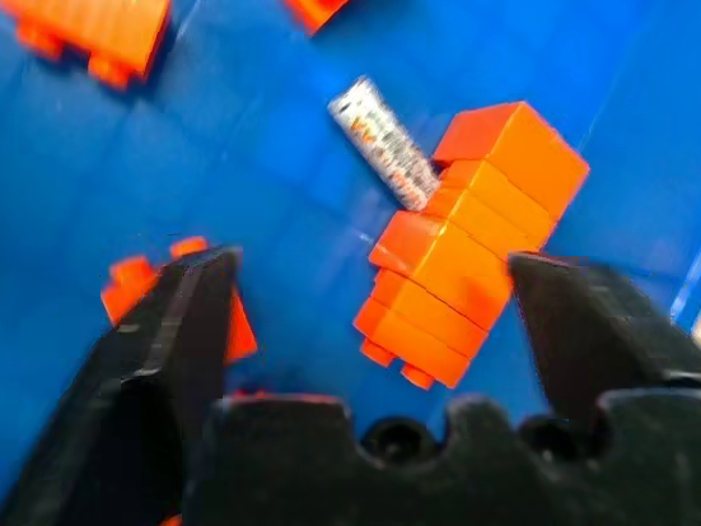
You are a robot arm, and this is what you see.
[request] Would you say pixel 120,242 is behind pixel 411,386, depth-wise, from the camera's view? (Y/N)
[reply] N
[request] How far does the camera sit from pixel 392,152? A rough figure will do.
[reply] 14 cm
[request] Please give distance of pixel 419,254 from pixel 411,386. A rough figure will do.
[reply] 5 cm
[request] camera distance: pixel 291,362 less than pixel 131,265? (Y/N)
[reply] N
